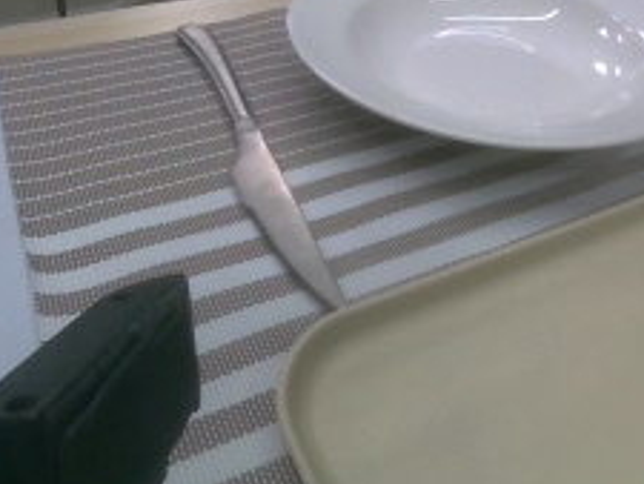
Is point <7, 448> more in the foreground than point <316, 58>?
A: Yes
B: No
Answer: A: Yes
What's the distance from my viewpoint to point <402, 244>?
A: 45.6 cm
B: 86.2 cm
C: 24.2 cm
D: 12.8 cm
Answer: C: 24.2 cm
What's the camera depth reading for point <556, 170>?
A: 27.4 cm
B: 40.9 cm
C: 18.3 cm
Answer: A: 27.4 cm
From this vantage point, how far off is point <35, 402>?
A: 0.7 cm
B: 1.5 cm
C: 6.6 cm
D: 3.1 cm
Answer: C: 6.6 cm
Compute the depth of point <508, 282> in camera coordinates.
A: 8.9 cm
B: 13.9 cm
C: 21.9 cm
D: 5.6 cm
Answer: C: 21.9 cm
